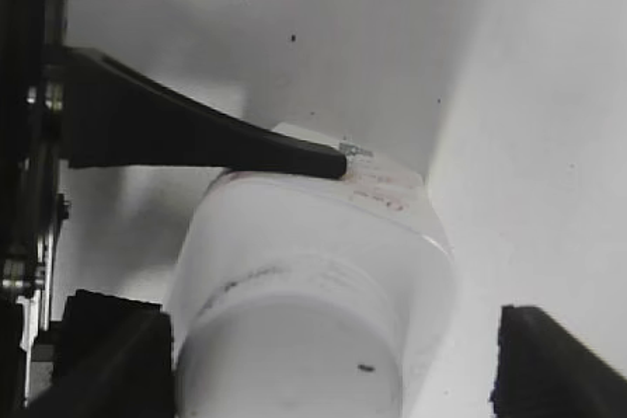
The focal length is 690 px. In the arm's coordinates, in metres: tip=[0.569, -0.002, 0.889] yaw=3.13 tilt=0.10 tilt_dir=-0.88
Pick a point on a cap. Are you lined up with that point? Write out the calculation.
Cap: at (289, 393)
Where the gripper would land: (338, 360)
Gap right in the picture ~ -0.008 m
Gap up in the picture ~ -0.004 m
Picture right, in the arm's axes = (cos(yaw), sin(yaw)) = (cos(3.13), sin(3.13)) = (-1.000, 0.012)
Picture up, in the arm's axes = (-sin(yaw), cos(yaw)) = (-0.012, -1.000)
Move = gap right * picture right + gap up * picture up = -0.008 * (-1.000, 0.012) + (-0.004) * (-0.012, -1.000) = (0.008, 0.004) m
Target = tip + move = (0.569, -0.002) + (0.008, 0.004) = (0.577, 0.002) m
Distance to move = sqrt(0.008**2 + 0.004**2) = 0.009 m
Lined up (within 0.02 m)? 0.009 < 0.02, so yes
